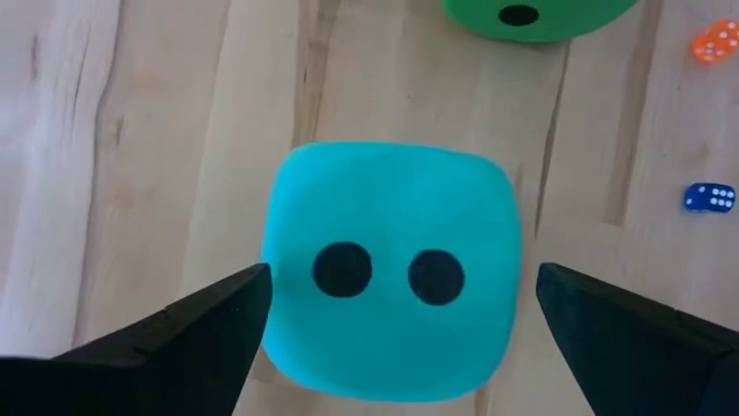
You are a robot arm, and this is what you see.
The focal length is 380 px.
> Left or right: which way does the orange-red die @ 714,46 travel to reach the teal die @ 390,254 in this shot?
left
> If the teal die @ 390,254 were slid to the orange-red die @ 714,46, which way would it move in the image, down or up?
up
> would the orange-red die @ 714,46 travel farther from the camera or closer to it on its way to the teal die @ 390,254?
closer
